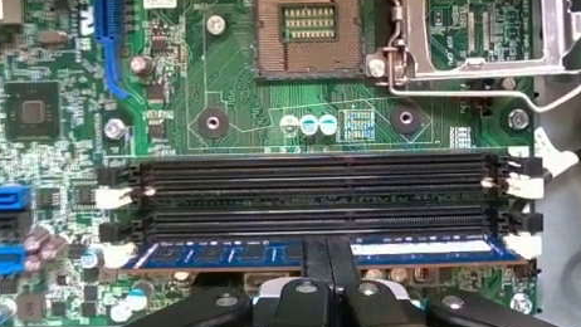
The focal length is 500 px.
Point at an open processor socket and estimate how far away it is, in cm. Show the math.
Location: (309, 24)
Endpoints: (255, 26), (359, 23)
Apparent size = sqrt((359 - 255)^2 + (26 - 23)^2) = 104 px
True size ≈ 4.0 cm
Depth = focal length * true size / apparent size = 500 * 4.0 / 104 = 19.2 cm
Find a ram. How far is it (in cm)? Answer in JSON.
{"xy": [214, 252], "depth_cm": 18.1}
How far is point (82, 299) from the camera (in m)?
0.20
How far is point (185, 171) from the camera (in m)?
0.19
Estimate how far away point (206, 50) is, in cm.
19.4
